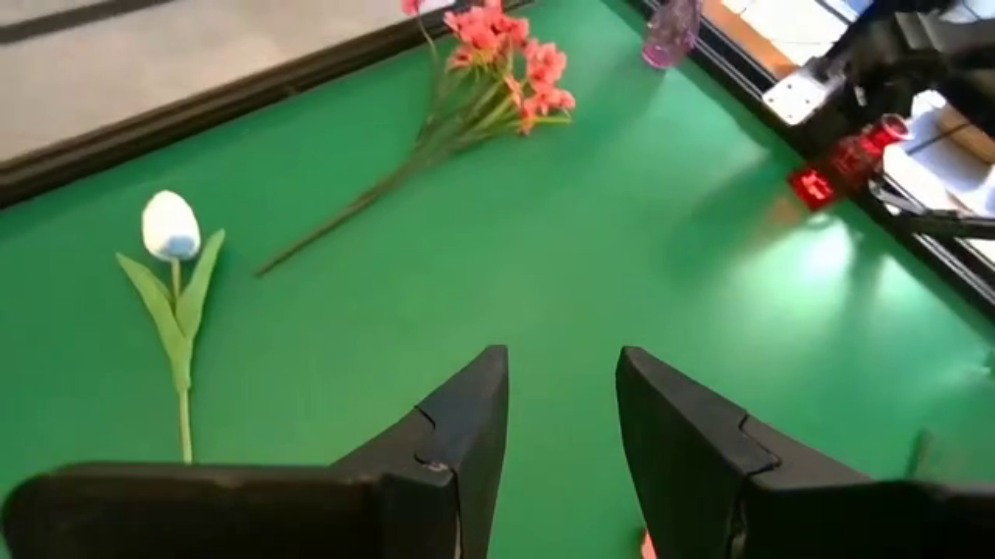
Prompt: does the white tulip at pixel (171, 232) fall within 20 cm of gripper tips
Response: no

